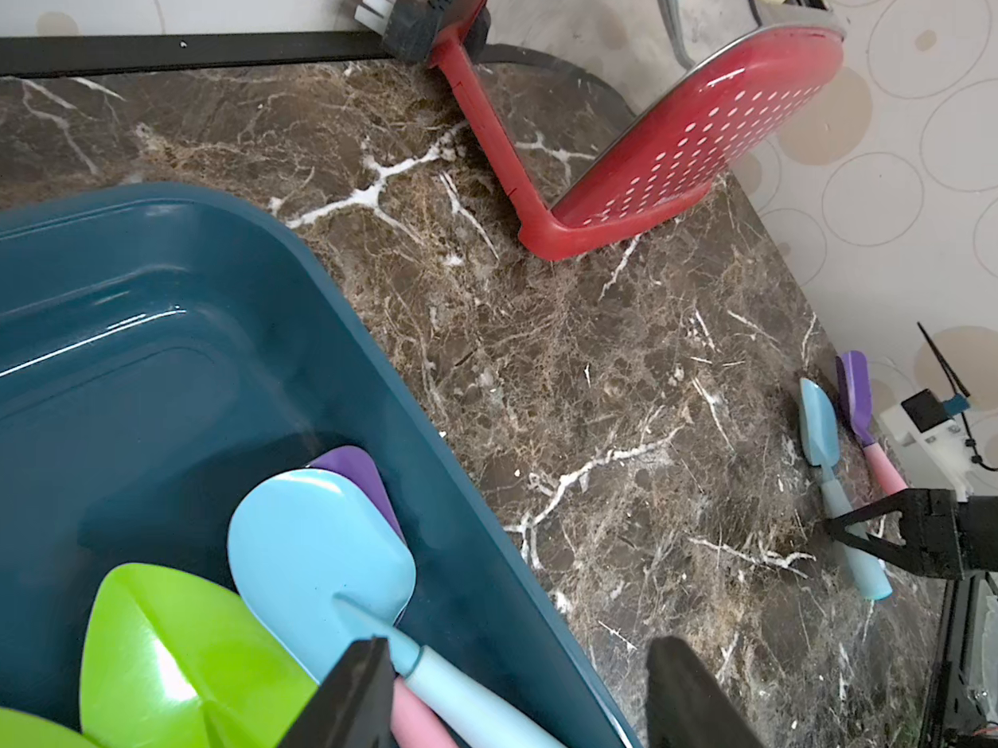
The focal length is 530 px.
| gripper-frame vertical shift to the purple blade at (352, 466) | down 7.0 cm |
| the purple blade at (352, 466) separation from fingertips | 17.7 cm |
